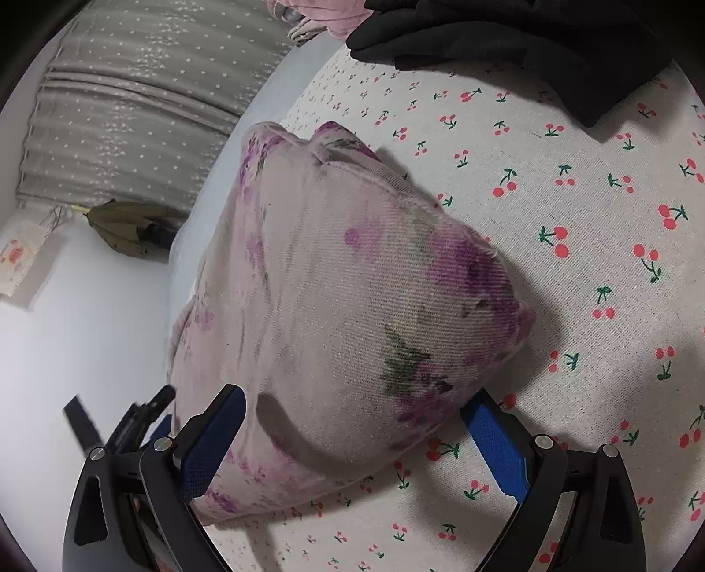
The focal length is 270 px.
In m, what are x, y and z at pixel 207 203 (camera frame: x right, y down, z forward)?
(-0.522, -0.377, 0.823)

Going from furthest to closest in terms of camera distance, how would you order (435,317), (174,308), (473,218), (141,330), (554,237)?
(141,330), (174,308), (473,218), (554,237), (435,317)

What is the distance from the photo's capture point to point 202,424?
0.265 feet

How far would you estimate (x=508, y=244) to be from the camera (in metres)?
0.127

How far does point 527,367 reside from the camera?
0.111 meters

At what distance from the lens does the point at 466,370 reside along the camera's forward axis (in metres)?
0.089

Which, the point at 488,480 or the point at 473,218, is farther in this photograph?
the point at 473,218

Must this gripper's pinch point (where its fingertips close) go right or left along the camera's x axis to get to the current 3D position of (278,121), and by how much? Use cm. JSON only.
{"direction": "left", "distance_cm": 15.6}

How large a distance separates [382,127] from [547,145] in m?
0.157

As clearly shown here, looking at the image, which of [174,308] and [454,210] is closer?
[454,210]

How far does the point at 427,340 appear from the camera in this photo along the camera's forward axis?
86 millimetres

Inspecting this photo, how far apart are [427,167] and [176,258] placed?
1454 millimetres

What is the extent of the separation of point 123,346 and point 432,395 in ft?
6.551

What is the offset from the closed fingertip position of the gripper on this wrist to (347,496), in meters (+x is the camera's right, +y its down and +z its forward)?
(-0.006, 0.111, 0.048)

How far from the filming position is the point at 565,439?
8.7cm

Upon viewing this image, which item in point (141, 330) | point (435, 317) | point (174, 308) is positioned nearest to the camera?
point (435, 317)

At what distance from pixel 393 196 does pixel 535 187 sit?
9.6 centimetres

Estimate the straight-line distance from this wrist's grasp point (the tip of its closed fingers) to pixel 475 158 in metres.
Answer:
0.159

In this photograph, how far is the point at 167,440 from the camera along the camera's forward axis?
0.068 metres

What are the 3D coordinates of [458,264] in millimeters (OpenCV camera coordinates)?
(33, -14, 80)

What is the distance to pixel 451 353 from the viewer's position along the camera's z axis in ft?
0.282

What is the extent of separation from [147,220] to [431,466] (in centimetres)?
247.6

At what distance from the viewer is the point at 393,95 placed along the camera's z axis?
0.693 ft

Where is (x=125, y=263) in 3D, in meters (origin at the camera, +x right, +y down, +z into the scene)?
(-1.934, -0.387, 1.685)

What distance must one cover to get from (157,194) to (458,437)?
104.50 inches

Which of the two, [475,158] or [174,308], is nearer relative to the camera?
[475,158]

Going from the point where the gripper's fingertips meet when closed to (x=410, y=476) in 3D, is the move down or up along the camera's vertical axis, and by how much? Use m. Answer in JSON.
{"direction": "down", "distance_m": 0.069}
